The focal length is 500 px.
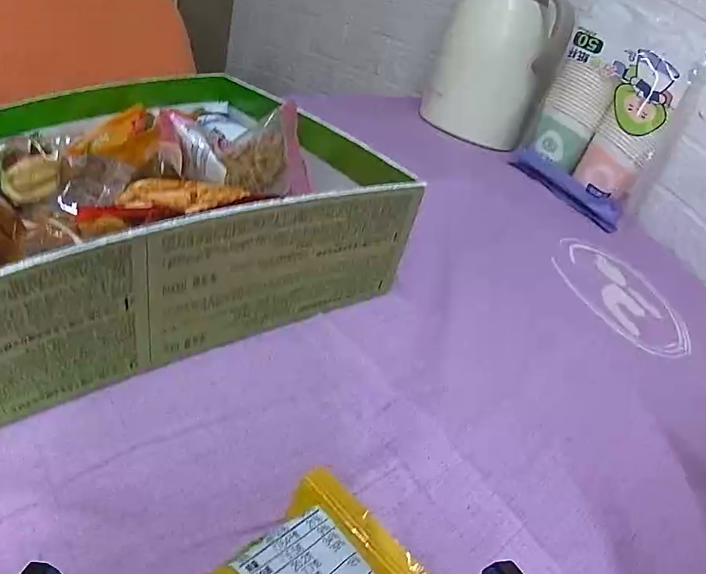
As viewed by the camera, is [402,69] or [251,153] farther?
[402,69]

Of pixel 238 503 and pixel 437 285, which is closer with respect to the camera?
pixel 238 503

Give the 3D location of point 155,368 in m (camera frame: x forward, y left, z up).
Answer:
(0.194, 0.082, -0.032)

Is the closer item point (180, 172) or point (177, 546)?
point (177, 546)

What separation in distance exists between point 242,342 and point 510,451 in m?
0.132

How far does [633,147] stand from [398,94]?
41.5 cm

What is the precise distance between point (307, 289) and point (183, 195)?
0.232 feet

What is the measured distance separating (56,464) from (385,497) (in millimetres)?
124

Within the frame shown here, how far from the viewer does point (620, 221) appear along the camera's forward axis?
532mm

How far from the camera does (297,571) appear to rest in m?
0.111

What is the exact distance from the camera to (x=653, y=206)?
1.766ft

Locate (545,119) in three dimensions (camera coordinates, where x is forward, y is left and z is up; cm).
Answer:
(53.5, -22.7, 20.7)

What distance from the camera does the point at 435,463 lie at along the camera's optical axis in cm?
19.2

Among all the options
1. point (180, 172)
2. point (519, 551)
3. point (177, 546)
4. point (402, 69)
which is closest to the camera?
point (177, 546)

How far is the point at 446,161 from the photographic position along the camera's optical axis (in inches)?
19.79

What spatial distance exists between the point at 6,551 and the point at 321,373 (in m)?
0.148

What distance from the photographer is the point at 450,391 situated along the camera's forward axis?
230 mm

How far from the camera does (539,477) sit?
20.1 cm

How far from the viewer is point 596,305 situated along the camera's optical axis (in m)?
0.351

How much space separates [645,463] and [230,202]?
251mm

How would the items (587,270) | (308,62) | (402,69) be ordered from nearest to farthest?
(587,270) < (402,69) < (308,62)

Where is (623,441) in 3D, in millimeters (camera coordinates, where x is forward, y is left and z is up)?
(239, -154, -74)

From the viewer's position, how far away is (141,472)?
0.154 m
